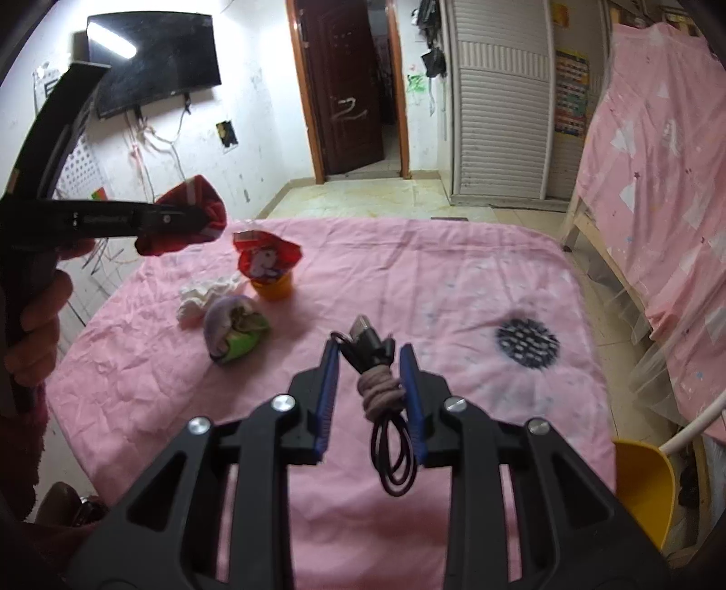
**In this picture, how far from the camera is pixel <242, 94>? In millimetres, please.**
1567mm.

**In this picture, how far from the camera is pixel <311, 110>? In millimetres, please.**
2102mm.

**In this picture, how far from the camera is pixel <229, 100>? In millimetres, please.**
1440mm.

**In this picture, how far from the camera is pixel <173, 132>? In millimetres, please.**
1015mm.

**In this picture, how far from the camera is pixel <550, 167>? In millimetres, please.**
1640mm.

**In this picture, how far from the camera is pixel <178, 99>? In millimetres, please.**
977mm.

